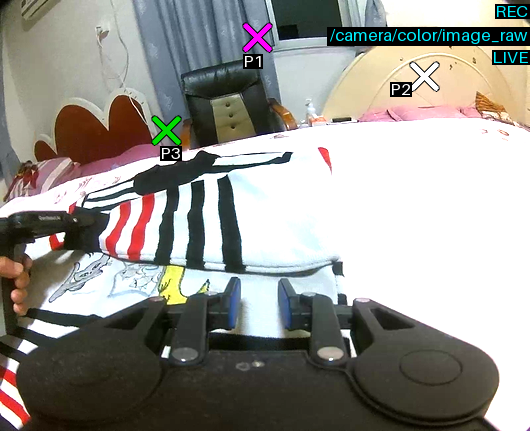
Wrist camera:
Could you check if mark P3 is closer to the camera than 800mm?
no
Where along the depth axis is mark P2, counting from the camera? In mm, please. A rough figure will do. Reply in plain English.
Its depth is about 1195mm.
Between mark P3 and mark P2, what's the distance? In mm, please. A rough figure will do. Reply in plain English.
I get 1863mm.
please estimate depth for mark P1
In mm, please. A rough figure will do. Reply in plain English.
Approximately 1102mm.
